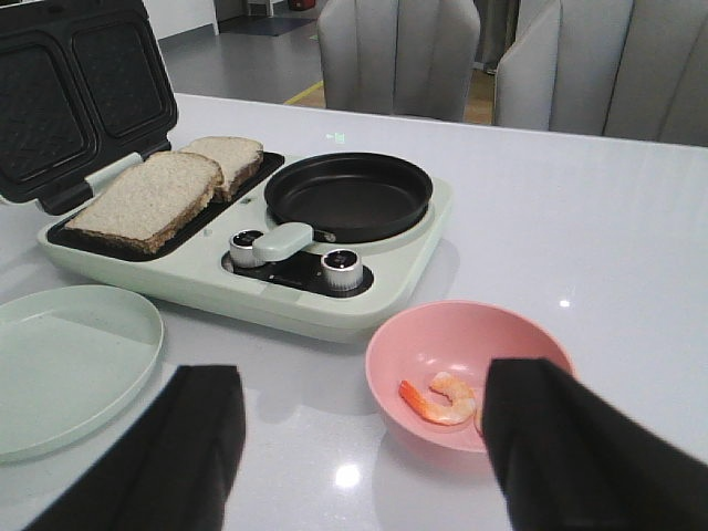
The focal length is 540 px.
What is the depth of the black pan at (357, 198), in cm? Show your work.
True size ≈ 15.7 cm
Opposite edges: (266, 198), (429, 198)
Size in the image = 429 − 266 = 163 px
Depth = focal length × true size / size in the image = 540 × 15.7 / 163 = 52.0 cm
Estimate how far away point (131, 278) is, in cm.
47.8
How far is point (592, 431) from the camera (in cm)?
7.9
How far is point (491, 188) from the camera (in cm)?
69.4
